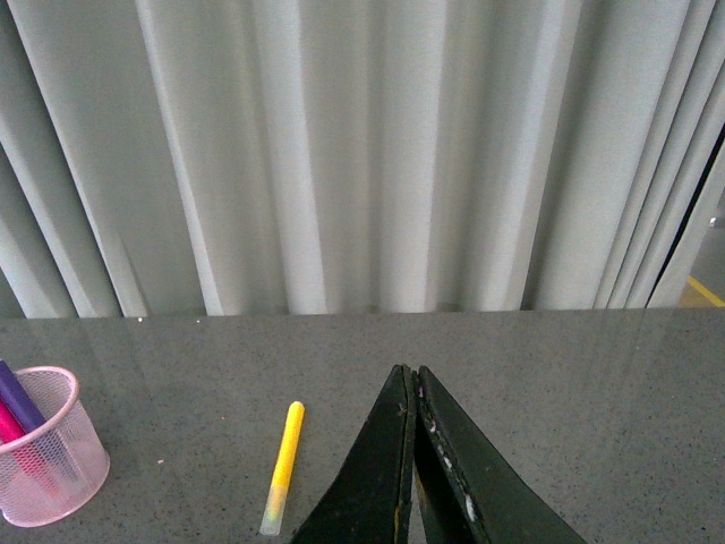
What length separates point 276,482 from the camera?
389 mm

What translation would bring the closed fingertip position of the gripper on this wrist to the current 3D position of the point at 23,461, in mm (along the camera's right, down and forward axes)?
(-251, 109, 220)

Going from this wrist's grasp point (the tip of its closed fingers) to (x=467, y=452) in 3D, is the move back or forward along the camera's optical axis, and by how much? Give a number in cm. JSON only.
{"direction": "back", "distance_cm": 3.0}

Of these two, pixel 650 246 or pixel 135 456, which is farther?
pixel 650 246

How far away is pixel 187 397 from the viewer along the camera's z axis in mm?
493

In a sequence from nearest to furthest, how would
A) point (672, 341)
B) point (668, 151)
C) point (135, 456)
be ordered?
point (135, 456) < point (668, 151) < point (672, 341)

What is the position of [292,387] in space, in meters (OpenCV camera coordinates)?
(-0.079, 0.123, 0.505)

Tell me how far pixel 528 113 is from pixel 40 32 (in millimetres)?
496

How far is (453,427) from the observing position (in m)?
0.076

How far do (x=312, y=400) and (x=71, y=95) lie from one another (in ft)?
1.341

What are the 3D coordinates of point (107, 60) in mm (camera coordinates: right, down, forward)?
(-274, -232, 477)

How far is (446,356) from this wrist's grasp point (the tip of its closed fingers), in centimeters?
46.3

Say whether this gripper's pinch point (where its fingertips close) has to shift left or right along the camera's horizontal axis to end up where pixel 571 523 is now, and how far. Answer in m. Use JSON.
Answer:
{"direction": "right", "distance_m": 0.160}

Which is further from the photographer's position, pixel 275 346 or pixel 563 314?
pixel 563 314

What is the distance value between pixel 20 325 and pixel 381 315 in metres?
0.501

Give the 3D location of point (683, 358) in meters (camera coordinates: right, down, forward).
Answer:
(0.383, 0.097, 0.534)

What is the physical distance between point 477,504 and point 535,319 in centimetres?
59.3

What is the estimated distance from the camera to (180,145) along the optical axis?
19.31 inches

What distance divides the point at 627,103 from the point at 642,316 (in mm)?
293

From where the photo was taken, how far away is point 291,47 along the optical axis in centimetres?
45.6

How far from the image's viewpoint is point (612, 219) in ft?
1.755

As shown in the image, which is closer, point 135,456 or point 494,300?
point 135,456

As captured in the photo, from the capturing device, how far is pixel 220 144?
20.98 inches

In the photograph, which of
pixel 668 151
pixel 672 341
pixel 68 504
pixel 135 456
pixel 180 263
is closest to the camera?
pixel 68 504

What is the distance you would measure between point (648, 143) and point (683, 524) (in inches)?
14.59

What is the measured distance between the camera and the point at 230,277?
616mm

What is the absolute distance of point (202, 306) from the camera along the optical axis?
680 mm
